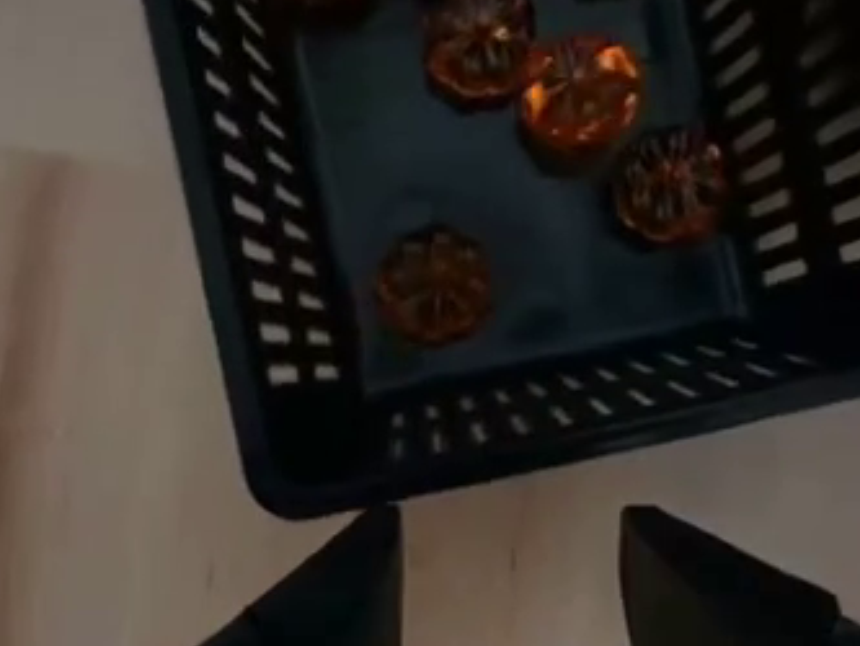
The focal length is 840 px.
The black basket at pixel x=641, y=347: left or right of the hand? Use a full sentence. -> The side of the gripper that the black basket at pixel x=641, y=347 is on is the right.
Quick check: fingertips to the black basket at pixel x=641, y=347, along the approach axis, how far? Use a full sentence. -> In the gripper's forward direction, the gap from the tips to the black basket at pixel x=641, y=347 measures 72 millimetres.
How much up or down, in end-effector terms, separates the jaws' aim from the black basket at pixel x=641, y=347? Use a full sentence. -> Measured in the wrist cam image, the black basket at pixel x=641, y=347's vertical distance from the end effector's aim line is 7 millimetres up.
